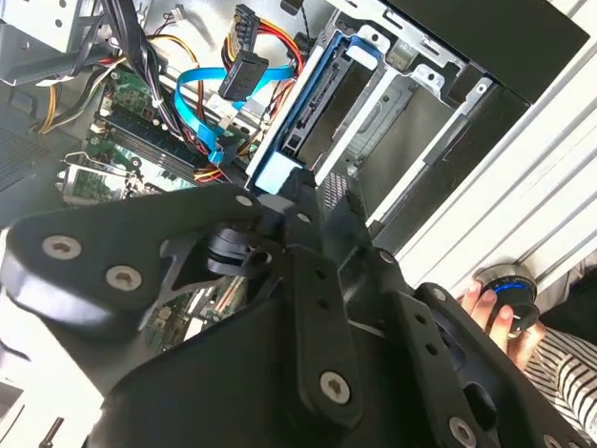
How far off is the spot at <59, 128> from the spot at <285, 312> (millimetres)?

around 402 millimeters

The spot at <243, 162> closer than 200 millimeters to the lens?

no

What depth would a depth sensor at the camera report for the spot at <285, 312> (millimetres)?

around 80 millimeters

How far does the camera sit from the spot at <309, 74> (millimetres)?

around 210 millimeters

Compute the depth of the spot at <78, 190> in camera coordinates. Use millimetres.

around 391 millimeters

I want to know how far the spot at <78, 190> is from the spot at <243, 162>. Use millimetres.

around 200 millimeters

what depth is the spot at <156, 141> at
Use millimetres.

around 349 millimeters

Range to the spot at <59, 128> (millimetres)?

around 381 millimeters

